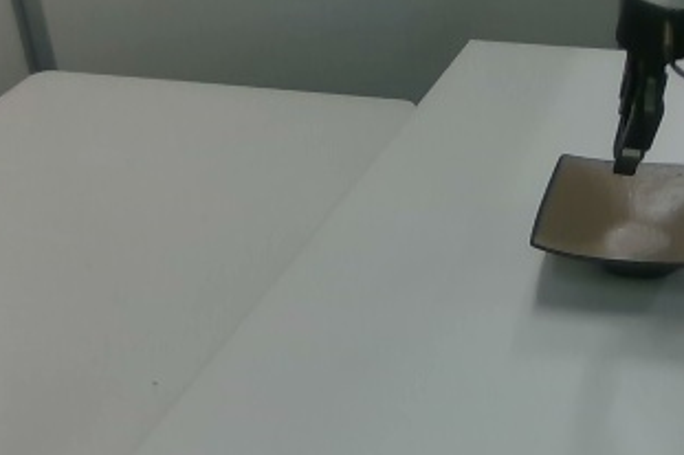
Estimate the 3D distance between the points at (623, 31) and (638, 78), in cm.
4.4
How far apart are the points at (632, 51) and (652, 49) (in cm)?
1.9
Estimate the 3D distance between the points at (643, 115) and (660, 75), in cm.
3.9
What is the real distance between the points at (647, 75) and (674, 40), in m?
0.041
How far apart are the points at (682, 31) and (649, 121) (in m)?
0.084
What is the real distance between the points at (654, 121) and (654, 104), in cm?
1.9
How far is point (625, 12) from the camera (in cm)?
120.1
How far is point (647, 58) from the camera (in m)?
1.206
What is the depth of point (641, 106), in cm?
120.8
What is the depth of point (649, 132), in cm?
123.6
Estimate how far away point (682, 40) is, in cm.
119.5
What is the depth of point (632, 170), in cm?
129.6
